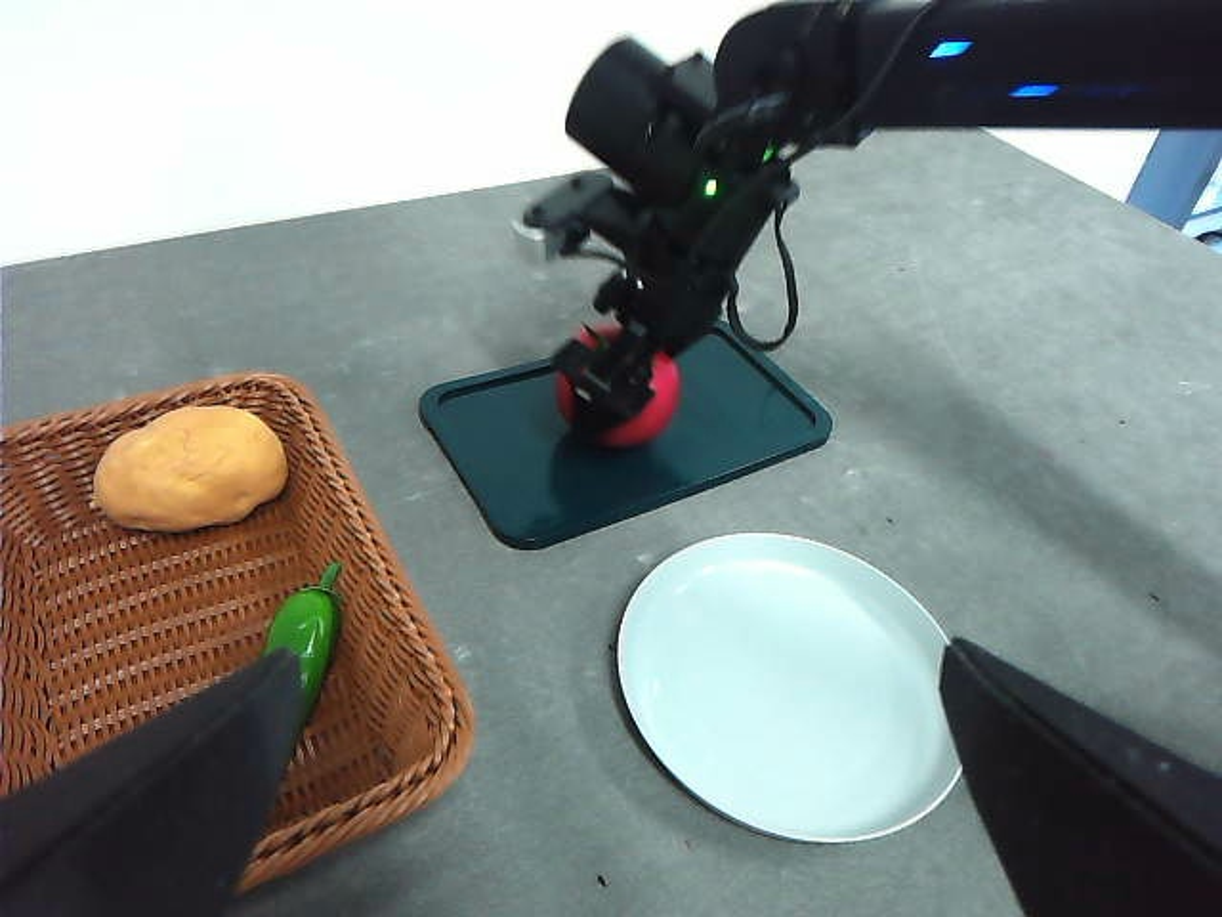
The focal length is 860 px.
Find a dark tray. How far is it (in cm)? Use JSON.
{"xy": [554, 488], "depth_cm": 55.8}
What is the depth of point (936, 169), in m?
1.009
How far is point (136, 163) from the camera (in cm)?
69.0
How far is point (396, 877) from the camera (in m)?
0.379
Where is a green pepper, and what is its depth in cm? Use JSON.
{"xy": [302, 633], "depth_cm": 41.3}
